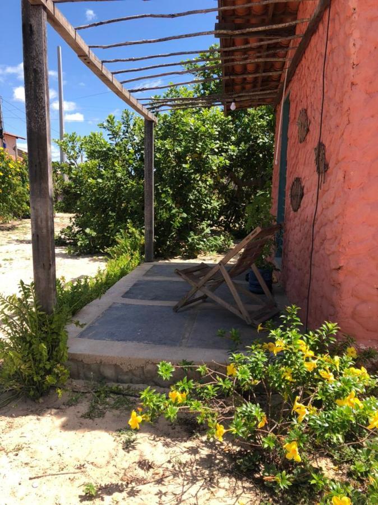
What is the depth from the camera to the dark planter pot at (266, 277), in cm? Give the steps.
Opposite edges: (259, 268), (259, 294)
True size parallel to the image plane ≈ 30.0 cm
Size in the image = 294 - 268 = 26 px
Focal length ≈ 370 px
Depth = focal length × true size / size in the image = 370 × 30.0 / 26 = 426.9 cm
